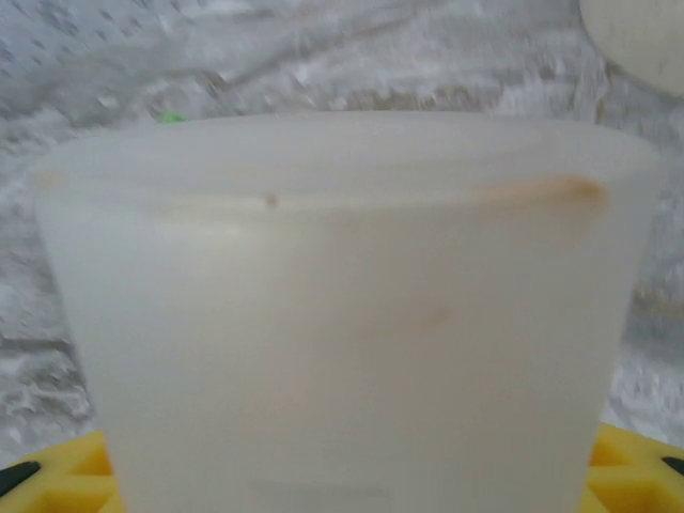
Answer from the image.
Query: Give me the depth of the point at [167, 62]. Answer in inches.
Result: The depth is 17.9 inches.
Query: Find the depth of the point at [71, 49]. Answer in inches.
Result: Approximately 21.2 inches.
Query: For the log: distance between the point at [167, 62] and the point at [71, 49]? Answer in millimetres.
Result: Roughly 192 millimetres in a straight line.
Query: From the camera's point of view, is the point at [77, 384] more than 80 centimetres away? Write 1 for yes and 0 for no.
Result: 0
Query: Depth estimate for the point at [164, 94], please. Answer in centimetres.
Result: 43.6 centimetres.
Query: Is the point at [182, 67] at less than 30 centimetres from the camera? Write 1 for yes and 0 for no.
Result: 0
